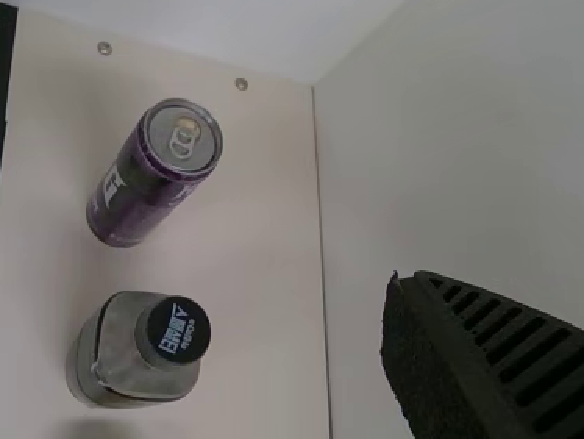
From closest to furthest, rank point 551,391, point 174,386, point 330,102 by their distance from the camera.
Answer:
point 551,391 → point 174,386 → point 330,102

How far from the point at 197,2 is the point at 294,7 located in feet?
0.286

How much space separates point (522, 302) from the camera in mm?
405

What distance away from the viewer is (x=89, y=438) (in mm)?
436

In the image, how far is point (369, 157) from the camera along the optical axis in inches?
22.43

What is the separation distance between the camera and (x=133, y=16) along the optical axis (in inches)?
21.81

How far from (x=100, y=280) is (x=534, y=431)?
448mm

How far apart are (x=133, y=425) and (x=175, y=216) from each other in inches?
7.17

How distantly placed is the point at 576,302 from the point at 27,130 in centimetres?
42.1

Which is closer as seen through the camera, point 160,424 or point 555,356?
point 555,356

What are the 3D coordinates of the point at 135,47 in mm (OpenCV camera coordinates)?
(-149, -162, 575)

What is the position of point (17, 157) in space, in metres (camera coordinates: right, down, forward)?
(-0.223, -0.051, 0.481)

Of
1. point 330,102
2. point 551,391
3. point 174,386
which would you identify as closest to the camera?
point 551,391

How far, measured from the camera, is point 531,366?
0.085 metres

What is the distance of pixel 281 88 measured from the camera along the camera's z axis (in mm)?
652

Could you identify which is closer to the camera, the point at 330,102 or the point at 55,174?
the point at 55,174

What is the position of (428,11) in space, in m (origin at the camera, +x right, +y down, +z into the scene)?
(0.111, -0.171, 0.531)

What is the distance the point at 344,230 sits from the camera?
58.4cm

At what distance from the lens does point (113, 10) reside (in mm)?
543

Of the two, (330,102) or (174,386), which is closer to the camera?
(174,386)

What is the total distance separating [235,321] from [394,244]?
0.150 metres

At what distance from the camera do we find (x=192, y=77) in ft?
1.961

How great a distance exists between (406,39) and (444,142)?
116 millimetres
